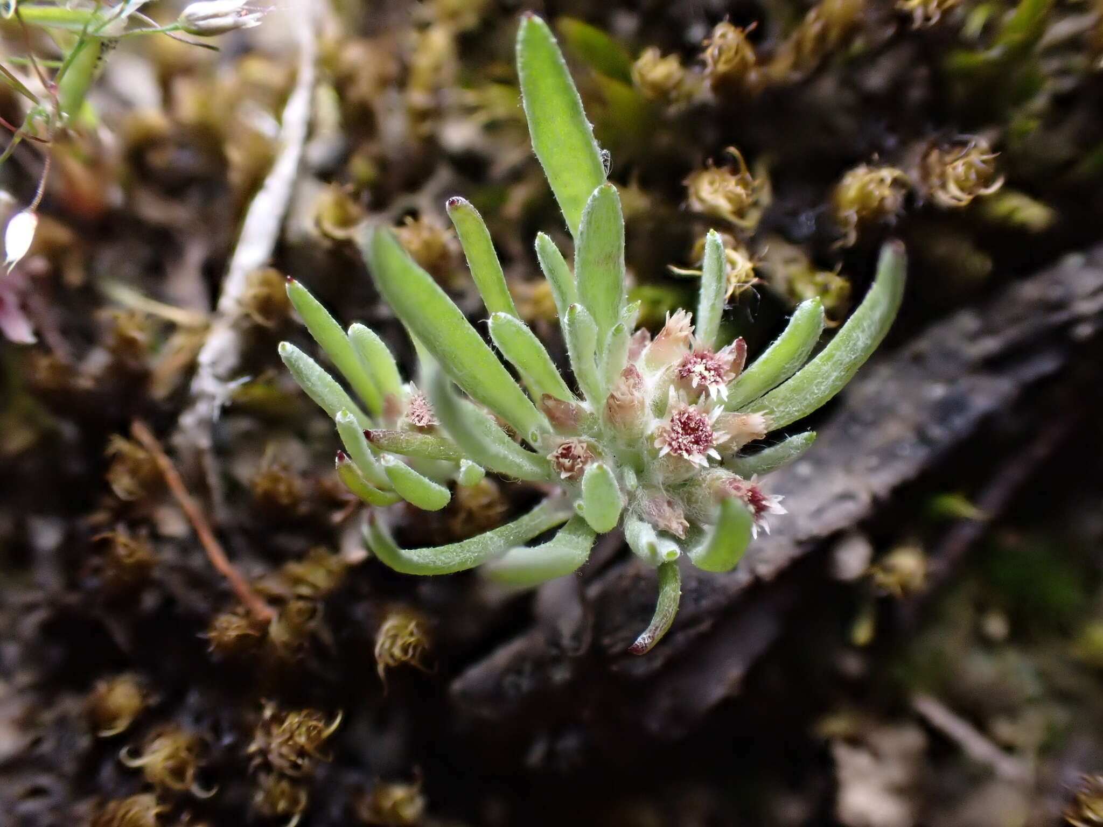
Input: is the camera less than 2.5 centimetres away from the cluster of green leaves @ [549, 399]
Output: no
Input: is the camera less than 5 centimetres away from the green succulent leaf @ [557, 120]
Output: yes
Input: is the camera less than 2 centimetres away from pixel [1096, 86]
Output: no
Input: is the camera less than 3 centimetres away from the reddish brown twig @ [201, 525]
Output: no
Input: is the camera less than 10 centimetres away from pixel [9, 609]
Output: yes
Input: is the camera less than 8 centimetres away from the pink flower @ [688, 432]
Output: yes
